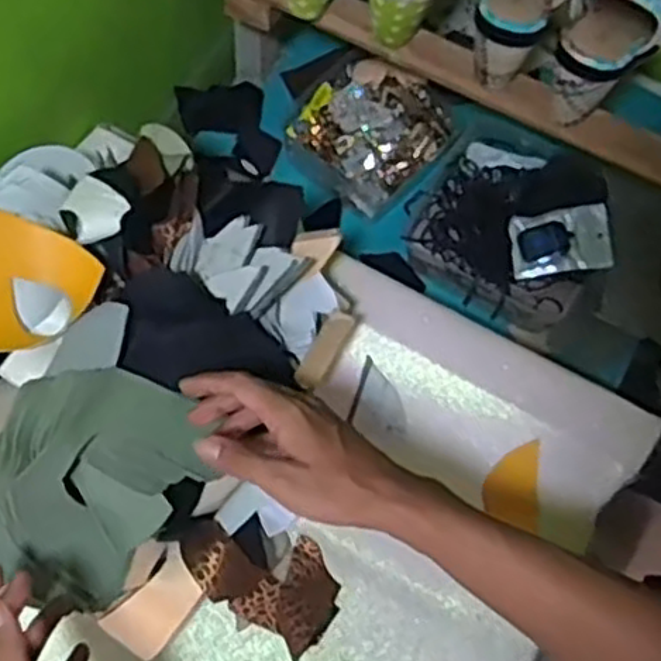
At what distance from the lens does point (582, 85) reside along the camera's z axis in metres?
0.73

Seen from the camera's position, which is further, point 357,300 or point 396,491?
point 357,300

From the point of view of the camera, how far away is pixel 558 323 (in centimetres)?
99.5

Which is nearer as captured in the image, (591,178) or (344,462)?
(344,462)

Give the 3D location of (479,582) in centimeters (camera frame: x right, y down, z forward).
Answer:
(8.6, 14.6, 51.3)

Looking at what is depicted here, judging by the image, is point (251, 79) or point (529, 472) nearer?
point (529, 472)

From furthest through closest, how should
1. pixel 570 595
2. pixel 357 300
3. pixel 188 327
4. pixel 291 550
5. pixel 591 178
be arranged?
pixel 591 178 → pixel 357 300 → pixel 291 550 → pixel 188 327 → pixel 570 595

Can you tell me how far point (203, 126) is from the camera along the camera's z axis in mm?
1083

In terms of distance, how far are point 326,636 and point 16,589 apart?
29.0 cm

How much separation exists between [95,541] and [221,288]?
218 millimetres

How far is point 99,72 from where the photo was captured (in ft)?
2.83

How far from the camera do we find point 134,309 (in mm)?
667

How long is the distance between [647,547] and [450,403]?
2.953 ft

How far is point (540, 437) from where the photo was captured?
0.82 m

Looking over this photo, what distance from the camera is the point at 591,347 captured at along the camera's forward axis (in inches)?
39.46

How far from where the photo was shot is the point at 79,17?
0.79 meters

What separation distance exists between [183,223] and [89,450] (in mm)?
195

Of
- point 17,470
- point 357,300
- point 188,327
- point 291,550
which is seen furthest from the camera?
point 357,300

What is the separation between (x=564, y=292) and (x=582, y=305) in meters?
0.03

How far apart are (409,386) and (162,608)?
312mm

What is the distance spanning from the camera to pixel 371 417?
81.1 cm

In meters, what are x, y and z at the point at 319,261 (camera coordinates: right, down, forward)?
(-0.010, -0.057, 0.733)

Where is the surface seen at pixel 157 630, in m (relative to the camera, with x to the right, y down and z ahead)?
(-0.128, 0.222, 0.638)
